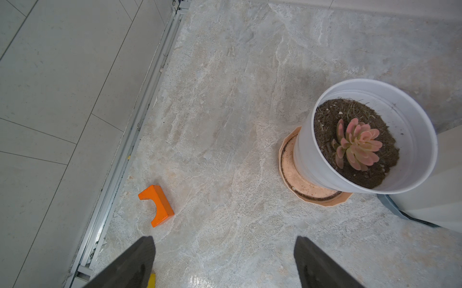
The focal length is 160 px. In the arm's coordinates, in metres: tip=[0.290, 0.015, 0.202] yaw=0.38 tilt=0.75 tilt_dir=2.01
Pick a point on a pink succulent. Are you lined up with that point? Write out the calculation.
Pink succulent: pixel (360, 145)
Going straight down, the gripper lands at: (230, 214)
Offset right in the image: about 0.162 m
Offset up in the image: about 0.083 m
Image right, in the arm's axes = (cos(yaw), sin(yaw)) = (cos(0.38), sin(0.38)) = (0.929, 0.371)
Image up, in the arm's axes = (-sin(yaw), cos(yaw)) = (-0.371, 0.929)
Move = offset right * image right + offset up * image up = 0.162 * (0.929, 0.371) + 0.083 * (-0.371, 0.929) = (0.120, 0.137) m
Goal = tip + move = (0.290, 0.015) + (0.120, 0.137) = (0.410, 0.152) m
Distance to move = sqrt(0.120^2 + 0.137^2) = 0.182 m
Lined up (within 0.02 m)? 0.182 >= 0.02, so no
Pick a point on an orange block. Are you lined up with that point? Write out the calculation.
Orange block: pixel (153, 193)
Going straight down, the gripper lands at: (230, 214)
Offset right in the image: about -0.129 m
Offset up in the image: about 0.033 m
Image right, in the arm's axes = (cos(yaw), sin(yaw)) = (cos(0.38), sin(0.38)) = (0.929, 0.371)
Image up, in the arm's axes = (-sin(yaw), cos(yaw)) = (-0.371, 0.929)
Move = offset right * image right + offset up * image up = -0.129 * (0.929, 0.371) + 0.033 * (-0.371, 0.929) = (-0.132, -0.017) m
Goal = tip + move = (0.290, 0.015) + (-0.132, -0.017) = (0.158, -0.002) m
Distance to move = sqrt((-0.132)^2 + (-0.017)^2) = 0.133 m
Lined up (within 0.02 m)? 0.133 >= 0.02, so no
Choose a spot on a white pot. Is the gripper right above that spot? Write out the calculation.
White pot: pixel (405, 117)
Going straight down, the gripper lands at: (230, 214)
Offset right in the image: about 0.218 m
Offset up in the image: about 0.113 m
Image right, in the arm's axes = (cos(yaw), sin(yaw)) = (cos(0.38), sin(0.38)) = (0.929, 0.371)
Image up, in the arm's axes = (-sin(yaw), cos(yaw)) = (-0.371, 0.929)
Move = offset right * image right + offset up * image up = 0.218 * (0.929, 0.371) + 0.113 * (-0.371, 0.929) = (0.161, 0.186) m
Goal = tip + move = (0.290, 0.015) + (0.161, 0.186) = (0.451, 0.201) m
Distance to move = sqrt(0.161^2 + 0.186^2) = 0.246 m
Lined up (within 0.02 m)? 0.246 >= 0.02, so no
